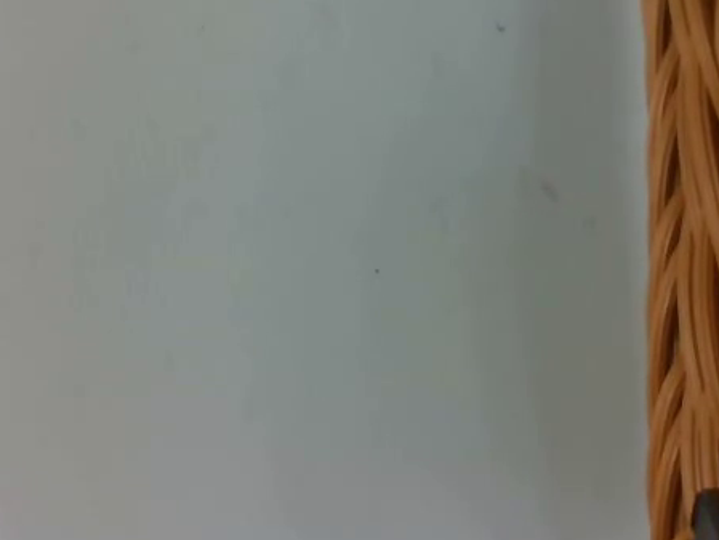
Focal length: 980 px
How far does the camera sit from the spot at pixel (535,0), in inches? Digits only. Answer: 14
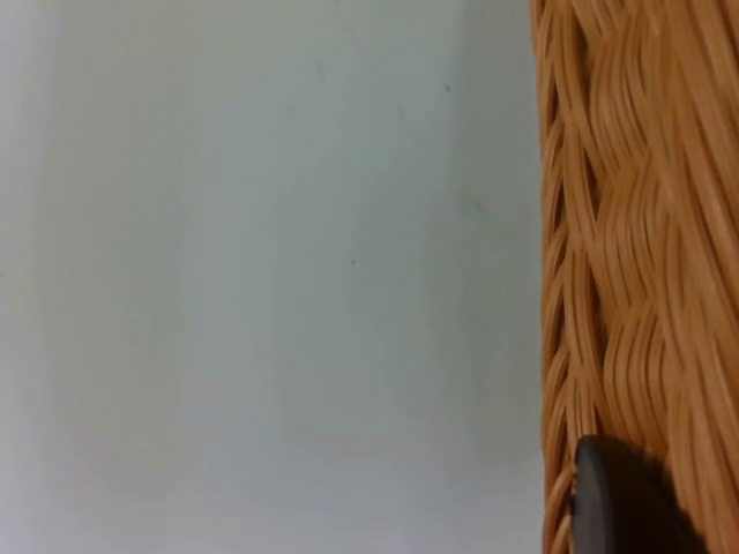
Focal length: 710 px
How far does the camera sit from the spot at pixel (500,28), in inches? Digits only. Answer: 14
